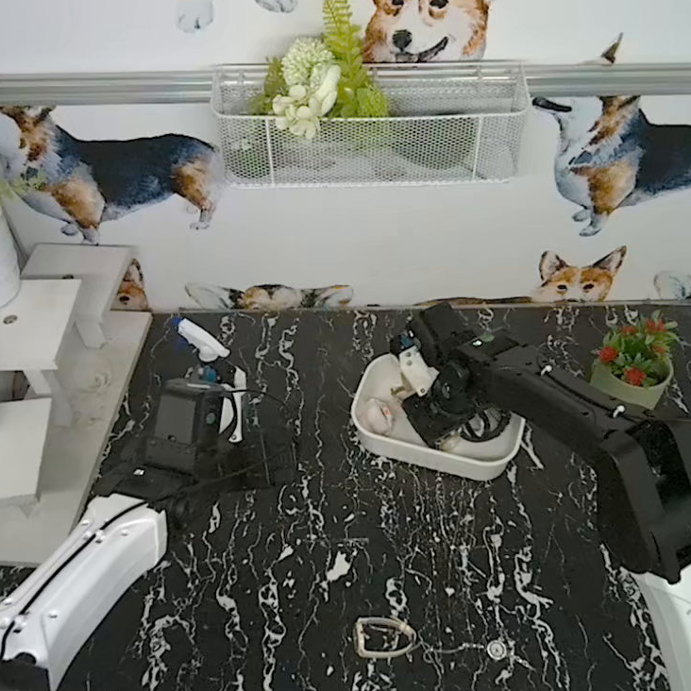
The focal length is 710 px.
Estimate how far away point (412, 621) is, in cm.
88.6
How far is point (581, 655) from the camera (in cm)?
86.1
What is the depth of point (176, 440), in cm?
66.6
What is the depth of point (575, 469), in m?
1.04
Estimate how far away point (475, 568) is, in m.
0.93
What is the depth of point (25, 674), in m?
0.43
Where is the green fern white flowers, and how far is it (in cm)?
(318, 80), 79.9 cm
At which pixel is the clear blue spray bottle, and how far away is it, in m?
(189, 333), 0.969 m
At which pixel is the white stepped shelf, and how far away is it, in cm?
(8, 498), 82.8 cm
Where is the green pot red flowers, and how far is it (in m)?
(632, 364), 1.009 m
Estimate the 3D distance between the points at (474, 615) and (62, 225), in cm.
85.8
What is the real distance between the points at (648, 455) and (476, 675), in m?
0.37
